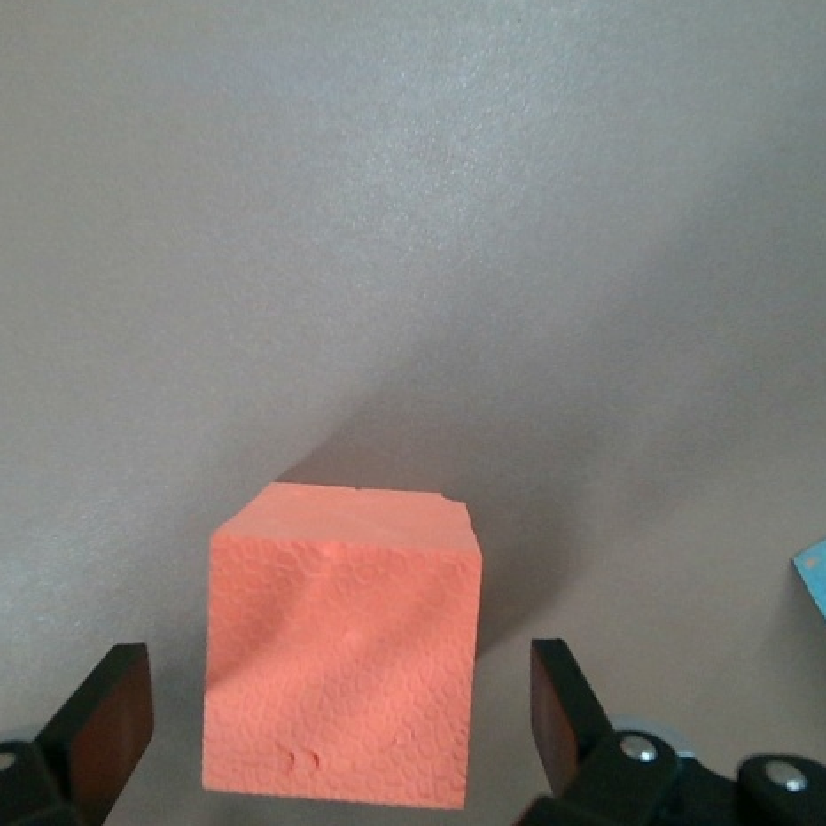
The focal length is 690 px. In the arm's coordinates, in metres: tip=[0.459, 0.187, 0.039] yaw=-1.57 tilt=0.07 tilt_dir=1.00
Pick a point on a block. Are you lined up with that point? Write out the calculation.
Block: pixel (344, 591)
Going straight down, the gripper lands at: (341, 652)
Error right in the image ≈ 0.002 m
Error up in the image ≈ 0.019 m
Image right, in the arm's axes = (cos(yaw), sin(yaw)) = (cos(-1.57), sin(-1.57)) = (0.001, -1.000)
Image up, in the arm's axes = (-sin(yaw), cos(yaw)) = (1.000, 0.001)
Move = error right × image right + error up × image up = 0.002 × (0.001, -1.000) + 0.019 × (1.000, 0.001) = (0.019, -0.002) m
Target = tip + move = (0.459, 0.187) + (0.019, -0.002) = (0.478, 0.185) m
Length of the move = √(0.019² + (-0.002)²) = 0.019 m
Lined up (within 0.02 m)? 0.019 < 0.02, so yes
